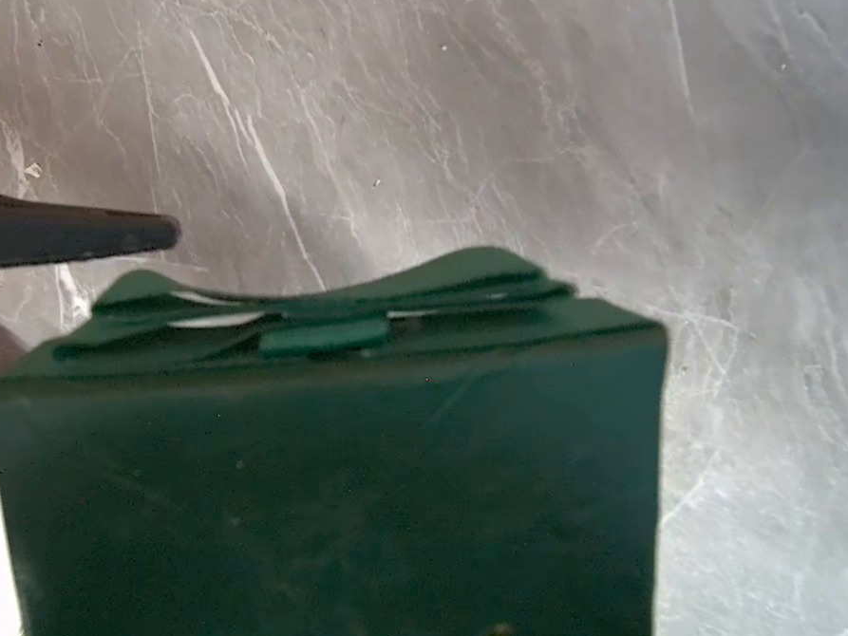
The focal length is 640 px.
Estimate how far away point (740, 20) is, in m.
0.219
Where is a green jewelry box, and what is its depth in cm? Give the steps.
Location: (332, 497)
Endpoints: (15, 578), (652, 578)
Apparent span = 652 - 15 = 637 px
True span: about 8.1 cm
Distance = focal length * true span / apparent span = 640 * 8.1 / 637 = 8.1 cm
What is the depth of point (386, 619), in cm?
8.2
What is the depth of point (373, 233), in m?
0.252
